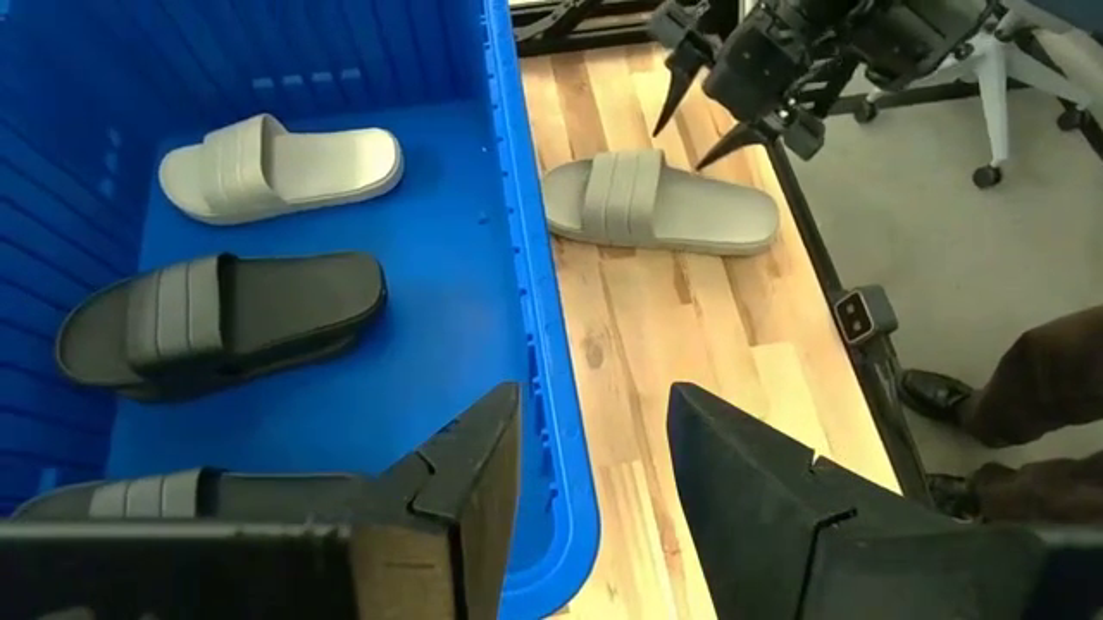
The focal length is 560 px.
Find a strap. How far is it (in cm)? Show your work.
Pixel: (174, 300)
Edge pixels: (128, 314), (219, 314)
Size in pixels = 219 - 128 = 91 px
Physical size ≈ 7.3 cm
Distance = focal length · physical size / size in pixels = 560 · 7.3 / 91 = 44.9 cm
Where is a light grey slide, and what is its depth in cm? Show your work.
Pixel: (626, 200)
Edge pixels: (656, 247), (663, 158)
Size in pixels = √((663 - 656)² + (247 - 158)²) = 89 px
Physical size ≈ 9.3 cm
Distance = focal length · physical size / size in pixels = 560 · 9.3 / 89 = 58.5 cm
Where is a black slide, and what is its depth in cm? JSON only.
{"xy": [216, 319], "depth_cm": 44.1}
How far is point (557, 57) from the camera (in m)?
0.70
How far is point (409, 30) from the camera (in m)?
0.58
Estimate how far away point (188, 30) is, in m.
0.54
